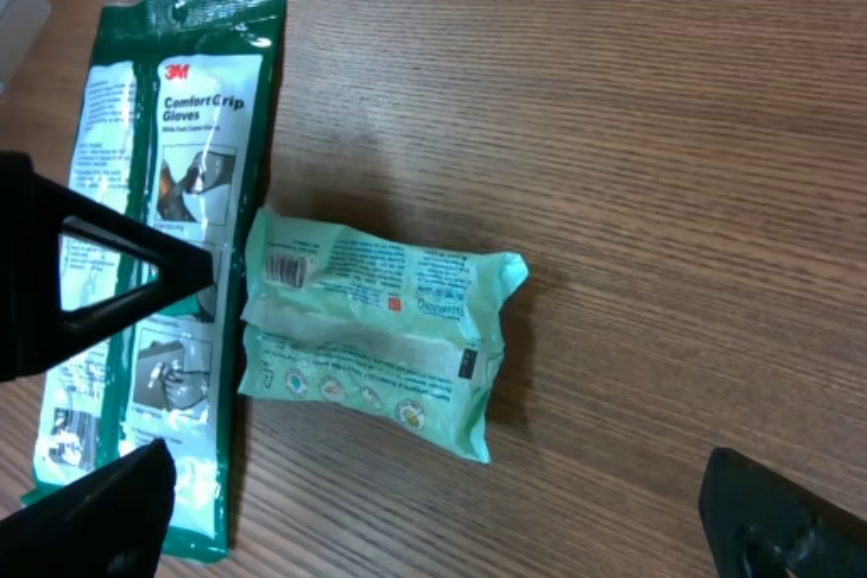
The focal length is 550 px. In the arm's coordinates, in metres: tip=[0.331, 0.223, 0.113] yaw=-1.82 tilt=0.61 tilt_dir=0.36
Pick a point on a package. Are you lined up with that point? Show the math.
Package: at (372, 333)
Going straight down, the gripper lands at: (558, 382)
Gap right in the image ~ -0.068 m
Gap up in the image ~ 0.018 m
Image right, in the arm's axes = (cos(yaw), sin(yaw)) = (cos(-1.82), sin(-1.82)) = (-0.247, -0.969)
Image up, in the arm's axes = (-sin(yaw), cos(yaw)) = (0.969, -0.247)
Move = gap right * image right + gap up * image up = -0.068 * (-0.247, -0.969) + 0.018 * (0.969, -0.247) = (0.034, 0.061) m
Goal = tip + move = (0.331, 0.223) + (0.034, 0.061) = (0.365, 0.284) m
Distance to move = sqrt(0.034**2 + 0.061**2) = 0.070 m
Lined up (within 0.02 m)? 0.070 >= 0.02, so no
